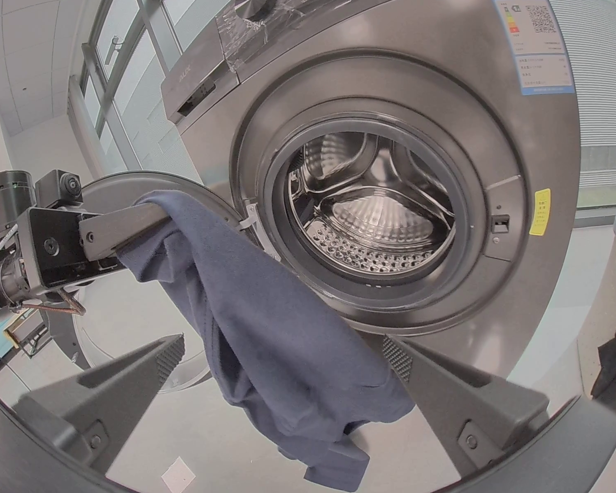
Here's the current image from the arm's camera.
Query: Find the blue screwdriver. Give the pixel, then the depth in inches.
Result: I don't see the blue screwdriver anywhere in the frame.
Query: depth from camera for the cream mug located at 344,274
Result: This image doesn't seem to have a cream mug in it.
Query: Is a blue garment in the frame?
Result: yes
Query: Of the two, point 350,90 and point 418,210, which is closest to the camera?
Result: point 350,90
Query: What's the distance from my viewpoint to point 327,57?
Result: 7 inches
